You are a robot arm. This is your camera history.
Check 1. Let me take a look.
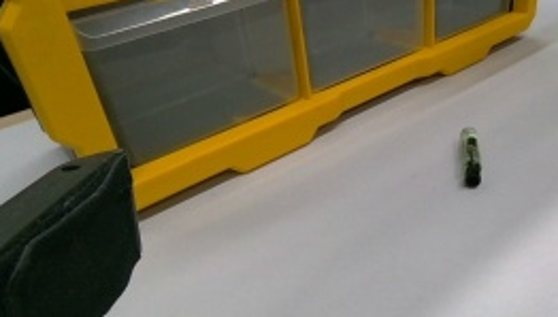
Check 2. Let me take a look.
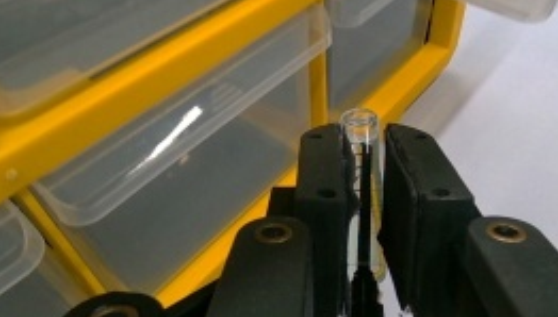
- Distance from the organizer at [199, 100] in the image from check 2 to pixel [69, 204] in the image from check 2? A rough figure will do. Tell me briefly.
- Around 5 cm, point to point.
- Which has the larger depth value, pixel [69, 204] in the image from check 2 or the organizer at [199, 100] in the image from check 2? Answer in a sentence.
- The organizer at [199, 100] in the image from check 2 is the more distant one.
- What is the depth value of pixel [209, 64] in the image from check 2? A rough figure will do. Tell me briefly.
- About 14 cm.
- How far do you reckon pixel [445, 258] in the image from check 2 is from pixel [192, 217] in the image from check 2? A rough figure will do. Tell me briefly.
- Roughly 12 cm.
